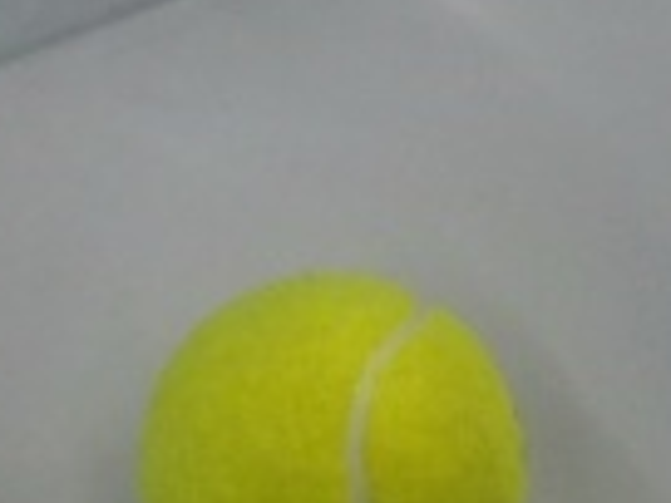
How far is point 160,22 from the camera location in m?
0.30

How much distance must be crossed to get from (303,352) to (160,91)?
13.8cm

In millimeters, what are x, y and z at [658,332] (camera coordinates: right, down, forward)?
(71, 18, 233)

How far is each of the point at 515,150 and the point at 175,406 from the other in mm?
128

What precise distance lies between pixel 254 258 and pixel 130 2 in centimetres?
9.6

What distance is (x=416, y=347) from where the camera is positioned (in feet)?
0.54

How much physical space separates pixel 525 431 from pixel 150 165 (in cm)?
11.3

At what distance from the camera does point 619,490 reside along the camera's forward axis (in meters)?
0.21

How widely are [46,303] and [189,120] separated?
0.06 metres

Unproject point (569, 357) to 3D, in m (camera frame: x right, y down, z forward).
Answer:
(0.050, 0.023, 0.230)

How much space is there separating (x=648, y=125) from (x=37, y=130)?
0.503ft

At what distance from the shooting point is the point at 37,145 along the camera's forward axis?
0.27 m

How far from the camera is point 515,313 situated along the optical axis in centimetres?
23.8

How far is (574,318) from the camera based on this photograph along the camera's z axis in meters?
0.24

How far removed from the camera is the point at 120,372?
232 mm

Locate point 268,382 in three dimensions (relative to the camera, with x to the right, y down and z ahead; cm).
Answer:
(-1.0, 2.0, 16.0)

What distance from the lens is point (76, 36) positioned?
0.29 meters

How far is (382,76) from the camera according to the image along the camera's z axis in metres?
0.28
